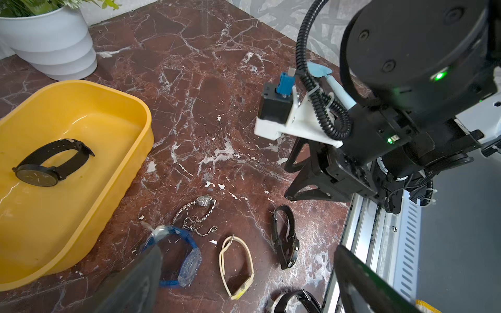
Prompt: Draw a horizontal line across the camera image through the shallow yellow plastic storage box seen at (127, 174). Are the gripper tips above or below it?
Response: Below

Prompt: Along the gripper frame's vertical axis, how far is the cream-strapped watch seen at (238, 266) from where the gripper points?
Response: Down 16.7 centimeters

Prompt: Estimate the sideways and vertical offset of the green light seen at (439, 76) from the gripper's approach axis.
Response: Right 9.4 centimeters, then up 8.1 centimeters

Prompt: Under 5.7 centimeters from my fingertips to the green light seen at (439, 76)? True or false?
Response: False

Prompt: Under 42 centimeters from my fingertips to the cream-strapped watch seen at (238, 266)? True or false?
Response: True

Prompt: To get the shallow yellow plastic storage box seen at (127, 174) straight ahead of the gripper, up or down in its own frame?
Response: Down

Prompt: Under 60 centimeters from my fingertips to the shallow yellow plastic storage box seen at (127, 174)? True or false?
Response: True

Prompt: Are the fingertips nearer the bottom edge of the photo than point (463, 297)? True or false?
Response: False

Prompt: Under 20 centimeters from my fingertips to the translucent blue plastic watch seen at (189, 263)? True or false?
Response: True

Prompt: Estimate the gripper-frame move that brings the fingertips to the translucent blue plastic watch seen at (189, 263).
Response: Left 7.5 centimeters, then down 12.4 centimeters, then forward 7.7 centimeters

